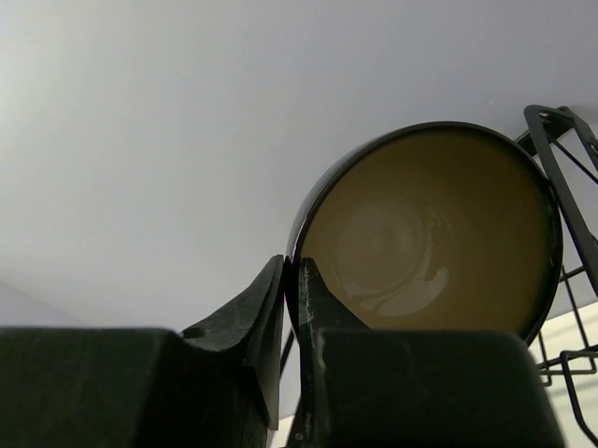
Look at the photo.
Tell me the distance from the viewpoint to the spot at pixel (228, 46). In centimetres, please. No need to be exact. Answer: 26 centimetres
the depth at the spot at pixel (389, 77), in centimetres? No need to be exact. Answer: 24 centimetres
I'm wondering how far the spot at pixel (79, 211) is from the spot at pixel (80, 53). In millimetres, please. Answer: 226 millimetres
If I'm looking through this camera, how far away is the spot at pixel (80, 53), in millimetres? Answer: 297 millimetres
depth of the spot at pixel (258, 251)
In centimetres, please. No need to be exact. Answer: 41 centimetres
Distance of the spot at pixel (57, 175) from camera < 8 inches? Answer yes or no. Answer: no
